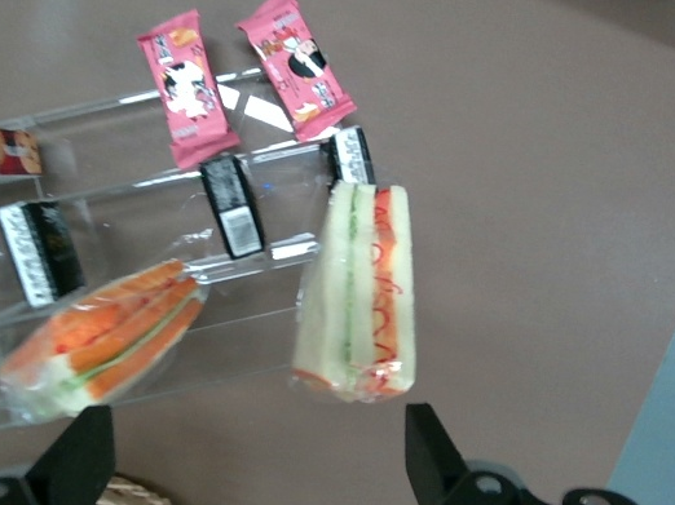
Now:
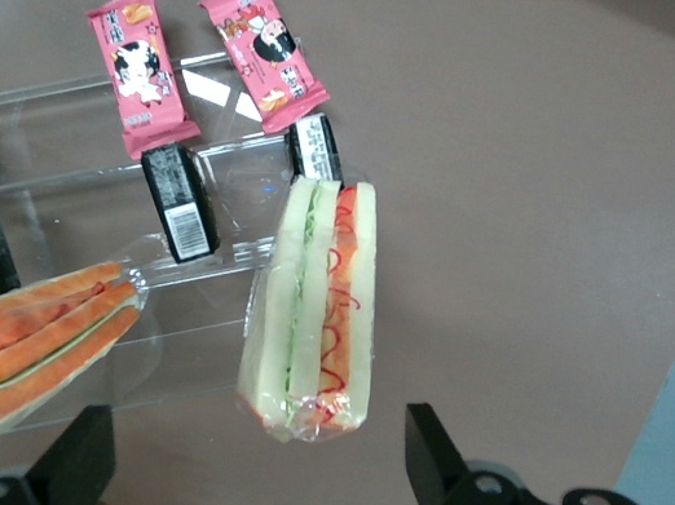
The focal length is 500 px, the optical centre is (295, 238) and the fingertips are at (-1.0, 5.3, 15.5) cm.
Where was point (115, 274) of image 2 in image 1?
[180, 270]
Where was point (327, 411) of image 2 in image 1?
[382, 378]
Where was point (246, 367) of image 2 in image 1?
[304, 346]
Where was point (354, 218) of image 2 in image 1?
[391, 217]
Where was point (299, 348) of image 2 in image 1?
[355, 326]
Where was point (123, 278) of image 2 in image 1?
[185, 274]
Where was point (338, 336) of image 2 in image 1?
[386, 316]
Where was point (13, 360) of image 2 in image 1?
[116, 343]
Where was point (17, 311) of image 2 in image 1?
[113, 302]
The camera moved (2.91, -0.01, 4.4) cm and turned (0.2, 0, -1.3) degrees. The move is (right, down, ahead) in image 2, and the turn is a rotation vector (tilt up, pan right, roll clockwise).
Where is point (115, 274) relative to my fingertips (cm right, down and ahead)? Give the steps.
In image 1: (180, 270)
Lens distortion: small
Without the rotation = (180, 270) rotated by (-0.2, 0, 1.3) degrees = (179, 269)
Parallax in x = 179 - 115 = 64 px
Pixels from centre = 179 - 295 = -116 px
Depth = (focal length * move right - pixels from centre * move ahead) / parallax = (500 * 2.91 - (-116) * 4.4) / 64 = (1455 - (-510.4)) / 64 = 1965.4 / 64 = 30.7 cm
Right of the camera = (x - centre x) * depth / focal length = (115 - 295) * 30.7 / 500 = -11.1 cm
Down from the camera = (y - centre y) * depth / focal length = (274 - 238) * 30.7 / 500 = 2.2 cm
From the fingertips = (right, down, depth) - fingertips = (-11.1, 2.2, 30.7) - (-1.0, 5.3, 15.5) = (-10.1, -3.1, 15.2) cm
Between the fingers? no
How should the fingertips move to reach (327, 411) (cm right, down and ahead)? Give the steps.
In image 1: (382, 378)
Lens distortion: small
Without the rotation = (382, 378) rotated by (-0.2, 0, 1.3) degrees = (379, 382)
Parallax in x = 379 - 327 = 52 px
Pixels from centre = 379 - 295 = 84 px
Depth = (focal length * move right - pixels from centre * move ahead) / parallax = (500 * 2.91 - 84 * 4.4) / 52 = (1455 - 369.6) / 52 = 1085.4 / 52 = 20.9 cm
Right of the camera = (x - centre x) * depth / focal length = (327 - 295) * 20.9 / 500 = 1.3 cm
Down from the camera = (y - centre y) * depth / focal length = (411 - 238) * 20.9 / 500 = 7.2 cm
From the fingertips = (right, down, depth) - fingertips = (1.3, 7.2, 20.9) - (-1.0, 5.3, 15.5) = (2.3, 1.9, 5.4) cm
Between the fingers? no
